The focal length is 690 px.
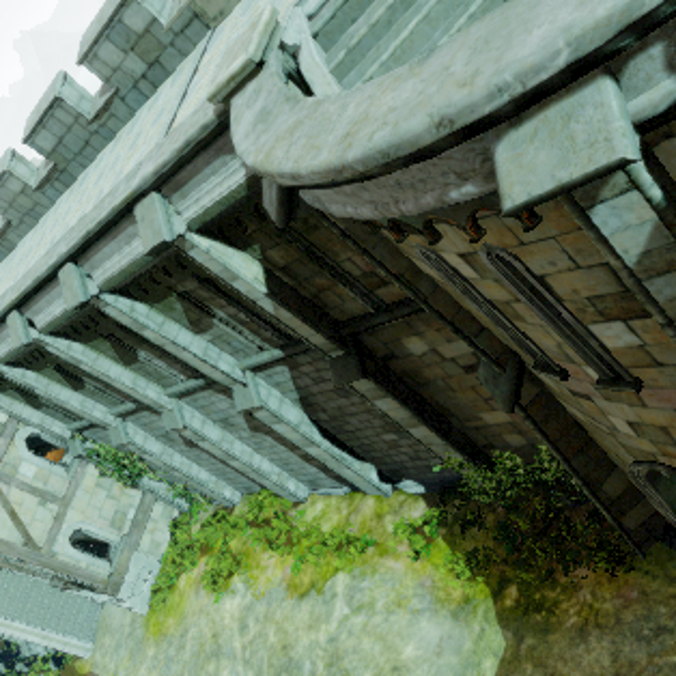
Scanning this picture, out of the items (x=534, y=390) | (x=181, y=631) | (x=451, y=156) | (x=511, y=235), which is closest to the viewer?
(x=451, y=156)

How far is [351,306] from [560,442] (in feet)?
14.9

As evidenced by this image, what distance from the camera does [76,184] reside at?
58.3 feet

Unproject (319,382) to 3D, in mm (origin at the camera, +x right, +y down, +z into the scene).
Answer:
(-424, 1079, 15666)

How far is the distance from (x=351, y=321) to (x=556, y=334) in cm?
614

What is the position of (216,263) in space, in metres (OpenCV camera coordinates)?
(-2.11, -1.19, 12.30)

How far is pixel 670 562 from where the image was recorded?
12398mm

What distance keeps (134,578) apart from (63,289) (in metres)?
14.3

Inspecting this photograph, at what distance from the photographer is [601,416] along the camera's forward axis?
9.16 m

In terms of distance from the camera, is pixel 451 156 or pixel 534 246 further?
pixel 534 246

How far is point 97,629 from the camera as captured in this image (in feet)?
89.2

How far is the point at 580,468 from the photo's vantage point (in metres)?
11.2

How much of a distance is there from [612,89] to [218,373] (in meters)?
12.7

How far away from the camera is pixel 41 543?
76.2 ft

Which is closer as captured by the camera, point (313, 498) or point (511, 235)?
point (511, 235)

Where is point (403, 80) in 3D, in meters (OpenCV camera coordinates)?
(0.48, -1.84, 5.54)

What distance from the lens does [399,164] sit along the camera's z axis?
5.48m

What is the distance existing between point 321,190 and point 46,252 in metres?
10.3

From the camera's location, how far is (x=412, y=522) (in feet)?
56.9

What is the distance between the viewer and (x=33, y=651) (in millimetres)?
29373

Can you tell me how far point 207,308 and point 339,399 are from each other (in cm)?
370

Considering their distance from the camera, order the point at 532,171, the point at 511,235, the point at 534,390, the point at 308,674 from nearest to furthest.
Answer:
the point at 532,171 → the point at 511,235 → the point at 534,390 → the point at 308,674

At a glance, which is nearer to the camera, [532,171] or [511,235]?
[532,171]
